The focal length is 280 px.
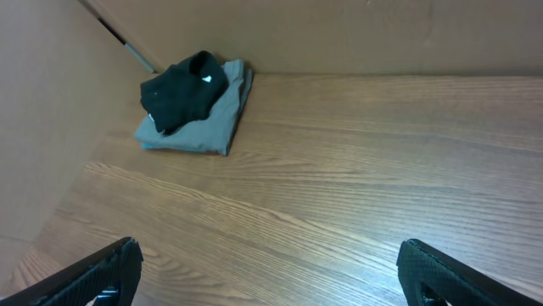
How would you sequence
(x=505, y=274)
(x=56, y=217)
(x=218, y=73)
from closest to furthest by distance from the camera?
(x=505, y=274) → (x=218, y=73) → (x=56, y=217)

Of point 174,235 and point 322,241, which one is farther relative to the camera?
point 174,235

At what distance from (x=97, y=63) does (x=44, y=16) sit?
17.8cm

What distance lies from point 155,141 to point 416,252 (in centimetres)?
73.3

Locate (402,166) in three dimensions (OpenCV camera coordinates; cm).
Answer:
(25.3, 2.7, 51.9)

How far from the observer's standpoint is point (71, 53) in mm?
837

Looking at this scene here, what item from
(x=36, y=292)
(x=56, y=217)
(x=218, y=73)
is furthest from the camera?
(x=56, y=217)

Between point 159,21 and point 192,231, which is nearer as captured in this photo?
point 192,231

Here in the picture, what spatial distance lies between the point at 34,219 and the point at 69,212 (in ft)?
0.35

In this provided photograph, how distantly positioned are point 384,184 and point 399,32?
29.3 cm

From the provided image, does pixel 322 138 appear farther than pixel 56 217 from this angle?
No

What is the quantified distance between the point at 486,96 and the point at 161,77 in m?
0.74

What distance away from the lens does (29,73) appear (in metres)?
0.75

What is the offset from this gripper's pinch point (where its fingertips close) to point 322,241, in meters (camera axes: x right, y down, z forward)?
(0.098, 0.130, 0.408)

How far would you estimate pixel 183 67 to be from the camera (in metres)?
0.70

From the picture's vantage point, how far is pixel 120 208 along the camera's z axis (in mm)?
739

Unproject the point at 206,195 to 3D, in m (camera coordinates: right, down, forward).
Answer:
(-0.149, 0.105, 0.654)

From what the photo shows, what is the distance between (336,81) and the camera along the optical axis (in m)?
0.69

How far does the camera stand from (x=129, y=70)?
3.298 feet

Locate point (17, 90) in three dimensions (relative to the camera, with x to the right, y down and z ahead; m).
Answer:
(-0.679, -0.165, 0.736)

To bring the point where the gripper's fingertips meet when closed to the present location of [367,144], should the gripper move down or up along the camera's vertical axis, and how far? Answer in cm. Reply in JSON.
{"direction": "up", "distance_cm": 5.1}

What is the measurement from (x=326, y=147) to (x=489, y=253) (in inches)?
12.79

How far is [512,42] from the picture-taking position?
1.576 ft

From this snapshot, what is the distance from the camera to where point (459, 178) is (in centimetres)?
47.3

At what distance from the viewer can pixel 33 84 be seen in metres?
0.77

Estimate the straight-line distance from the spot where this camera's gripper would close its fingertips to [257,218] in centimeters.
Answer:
49.2

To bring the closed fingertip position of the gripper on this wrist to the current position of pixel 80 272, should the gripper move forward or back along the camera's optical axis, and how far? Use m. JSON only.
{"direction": "back", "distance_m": 0.028}
